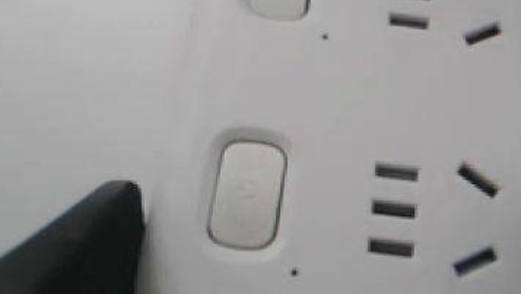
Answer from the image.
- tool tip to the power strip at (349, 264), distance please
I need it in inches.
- 0.5 in, roughly.
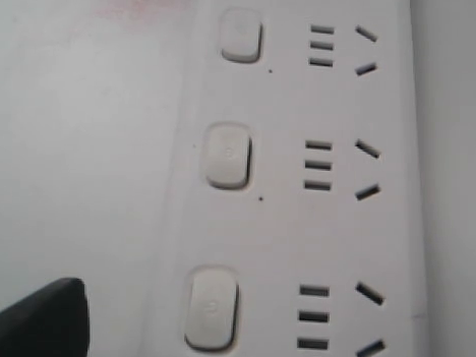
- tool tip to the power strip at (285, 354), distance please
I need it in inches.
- 0.2 in, roughly.
